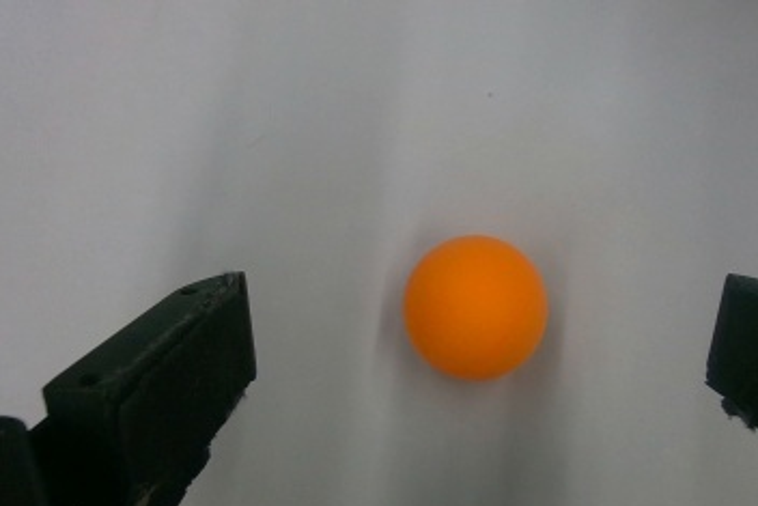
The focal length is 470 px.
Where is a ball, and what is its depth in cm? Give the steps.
Location: (476, 308)
Edges: (403, 307), (548, 307)
Size in pixels = 548 - 403 = 145 px
Physical size ~ 3.8 cm
Distance = focal length * physical size / size in pixels = 470 * 3.8 / 145 = 12.3 cm
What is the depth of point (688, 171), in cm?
15.6
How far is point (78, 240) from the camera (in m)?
0.17
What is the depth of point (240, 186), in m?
0.17
